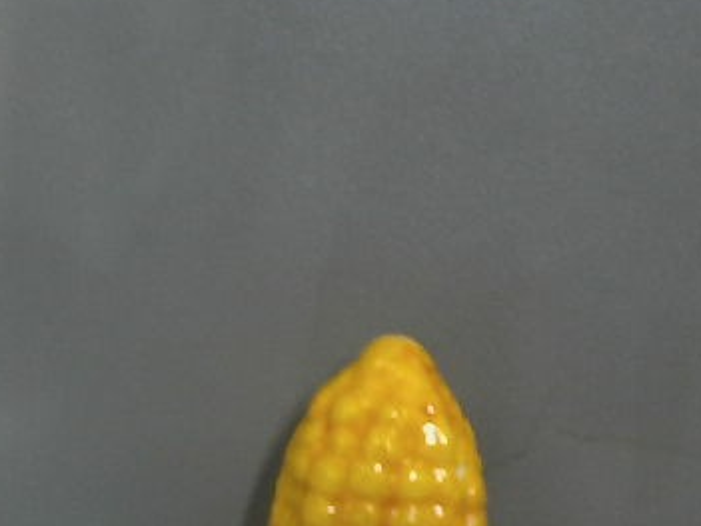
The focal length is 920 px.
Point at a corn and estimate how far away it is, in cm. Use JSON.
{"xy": [378, 517], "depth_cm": 14.1}
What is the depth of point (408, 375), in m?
0.152
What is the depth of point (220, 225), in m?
0.171
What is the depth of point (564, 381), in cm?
17.3
